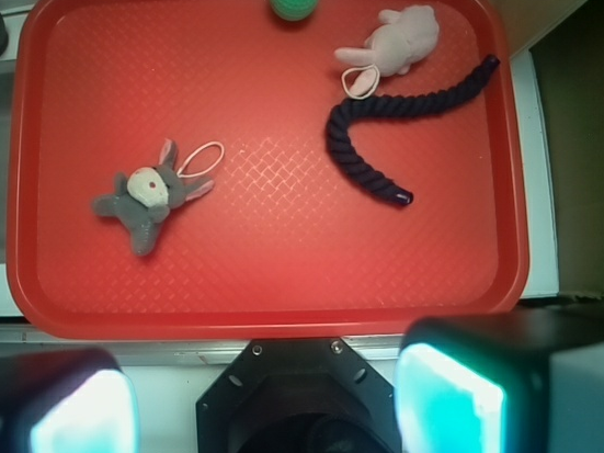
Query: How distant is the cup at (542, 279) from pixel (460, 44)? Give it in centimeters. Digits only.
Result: No cup visible
Query: Locate a bunny with one point.
Result: (397, 44)
Query: How much distance lies between pixel (277, 380) and pixel (397, 221), point to point? Give it in centimeters. Digits only.
Result: 15
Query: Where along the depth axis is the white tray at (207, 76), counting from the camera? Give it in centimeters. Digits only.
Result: No white tray in view
